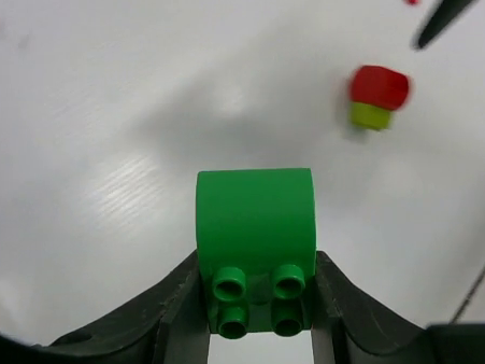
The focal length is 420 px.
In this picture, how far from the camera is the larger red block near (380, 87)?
Approximately 40.9cm
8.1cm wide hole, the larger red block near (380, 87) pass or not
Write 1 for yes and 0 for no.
1
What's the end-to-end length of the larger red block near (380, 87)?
Approximately 6.1cm
